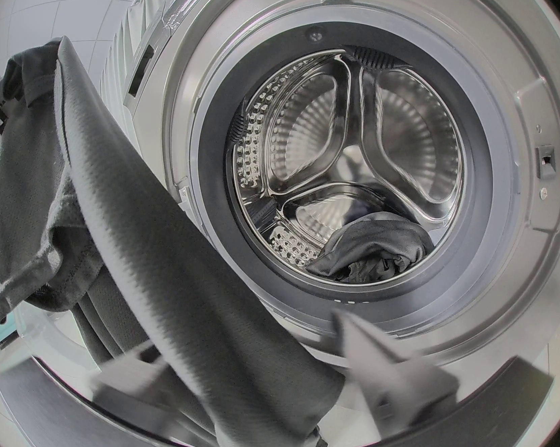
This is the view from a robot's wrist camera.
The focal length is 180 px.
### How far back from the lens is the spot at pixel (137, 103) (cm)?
21.8 cm

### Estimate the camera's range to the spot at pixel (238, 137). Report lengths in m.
0.220 m

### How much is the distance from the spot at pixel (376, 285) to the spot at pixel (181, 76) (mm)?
373 mm

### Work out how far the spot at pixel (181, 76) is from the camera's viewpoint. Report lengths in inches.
6.2 in

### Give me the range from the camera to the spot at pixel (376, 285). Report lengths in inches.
8.5 in

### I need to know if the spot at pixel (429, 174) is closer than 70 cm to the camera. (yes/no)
yes

